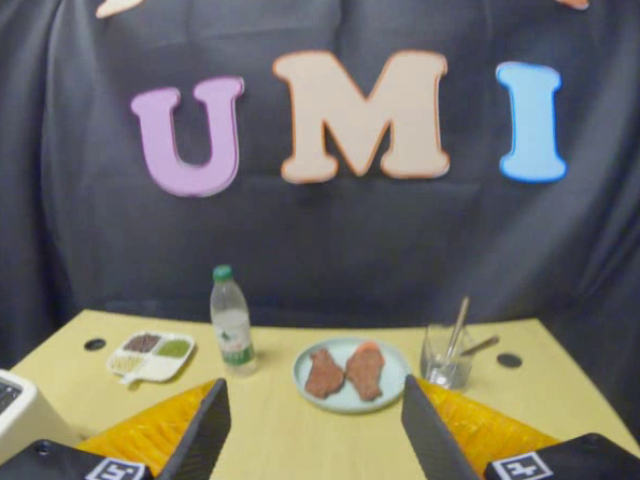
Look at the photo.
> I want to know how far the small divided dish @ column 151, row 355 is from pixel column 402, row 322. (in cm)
The small divided dish @ column 151, row 355 and pixel column 402, row 322 sit about 59.3cm from each other.
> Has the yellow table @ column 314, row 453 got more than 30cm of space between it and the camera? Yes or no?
yes
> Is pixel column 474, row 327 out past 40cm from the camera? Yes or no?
yes
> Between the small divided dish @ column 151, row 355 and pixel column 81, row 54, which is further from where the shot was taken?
As for pixel column 81, row 54 and the small divided dish @ column 151, row 355, the farther away is pixel column 81, row 54.
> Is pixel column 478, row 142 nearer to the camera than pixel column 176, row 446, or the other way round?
Between pixel column 176, row 446 and pixel column 478, row 142, the one more in the foreground is pixel column 176, row 446.
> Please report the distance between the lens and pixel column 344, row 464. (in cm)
The z-distance from the camera to pixel column 344, row 464 is 38.7cm.
